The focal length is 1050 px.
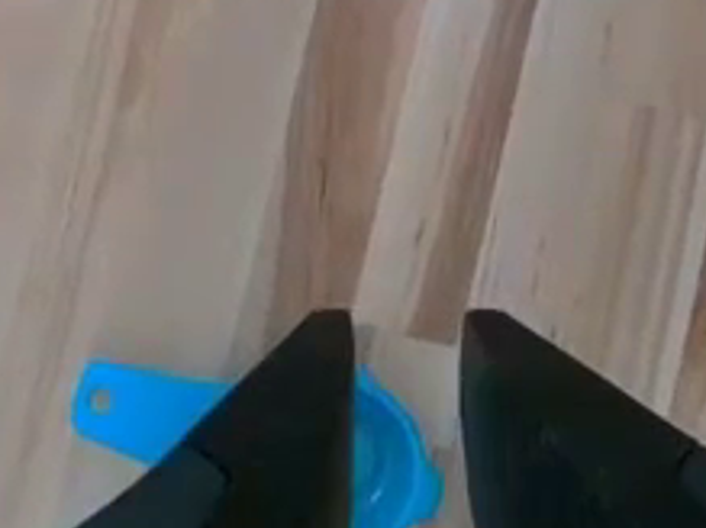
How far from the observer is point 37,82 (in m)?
0.421

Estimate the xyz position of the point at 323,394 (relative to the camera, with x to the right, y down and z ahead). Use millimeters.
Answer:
(-2, 10, 85)

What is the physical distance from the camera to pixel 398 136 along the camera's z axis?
16.66 inches

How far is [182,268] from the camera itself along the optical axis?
42.2 cm

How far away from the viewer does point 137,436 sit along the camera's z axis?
1.288ft

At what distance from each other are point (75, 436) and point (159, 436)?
4.9 cm

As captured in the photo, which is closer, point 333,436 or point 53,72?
point 333,436

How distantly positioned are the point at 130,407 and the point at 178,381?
0.021 meters

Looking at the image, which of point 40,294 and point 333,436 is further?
point 40,294

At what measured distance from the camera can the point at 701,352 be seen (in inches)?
16.71

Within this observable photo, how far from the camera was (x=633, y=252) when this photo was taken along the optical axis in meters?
0.424

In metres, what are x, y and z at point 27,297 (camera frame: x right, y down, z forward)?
(-0.132, 0.013, 0.421)

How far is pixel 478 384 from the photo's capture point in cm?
10.0

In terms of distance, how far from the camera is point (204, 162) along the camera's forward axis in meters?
0.422

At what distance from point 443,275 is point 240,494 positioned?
0.359 metres

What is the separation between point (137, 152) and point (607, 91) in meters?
0.193

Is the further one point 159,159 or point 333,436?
point 159,159

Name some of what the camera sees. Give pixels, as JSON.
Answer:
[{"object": "teal cup", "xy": [365, 468]}]
